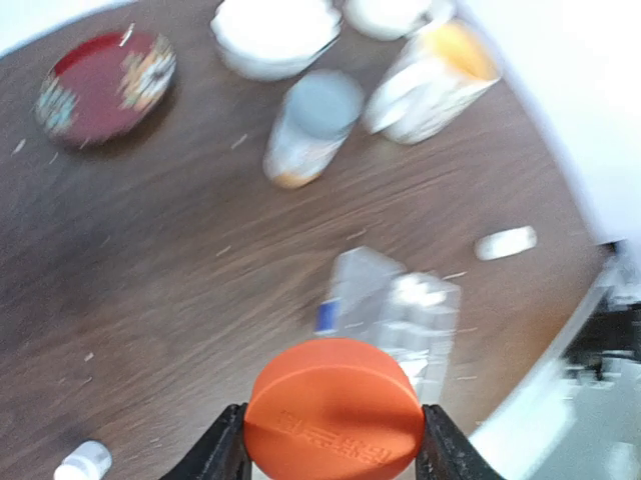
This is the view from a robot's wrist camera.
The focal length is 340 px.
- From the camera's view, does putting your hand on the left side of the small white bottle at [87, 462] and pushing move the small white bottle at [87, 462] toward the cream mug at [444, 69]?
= yes
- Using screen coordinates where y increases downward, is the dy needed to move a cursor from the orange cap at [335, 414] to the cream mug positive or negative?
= negative
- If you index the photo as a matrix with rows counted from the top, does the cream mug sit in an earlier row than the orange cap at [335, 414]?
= yes
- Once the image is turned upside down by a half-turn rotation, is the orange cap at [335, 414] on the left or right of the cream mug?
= right
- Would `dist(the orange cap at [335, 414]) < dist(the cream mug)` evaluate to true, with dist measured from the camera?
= yes
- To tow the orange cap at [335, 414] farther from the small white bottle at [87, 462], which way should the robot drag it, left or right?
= right
